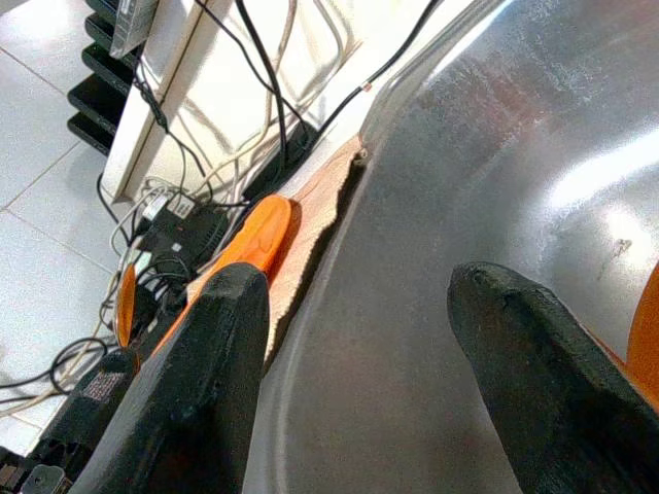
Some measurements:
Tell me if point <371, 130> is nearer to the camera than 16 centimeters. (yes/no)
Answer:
no
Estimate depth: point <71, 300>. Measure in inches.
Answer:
31.4 inches
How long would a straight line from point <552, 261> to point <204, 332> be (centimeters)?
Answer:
33.8 centimeters
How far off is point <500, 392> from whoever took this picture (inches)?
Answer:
3.1 inches
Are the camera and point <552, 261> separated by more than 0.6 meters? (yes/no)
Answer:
no
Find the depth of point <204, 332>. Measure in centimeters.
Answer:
6.9 centimeters
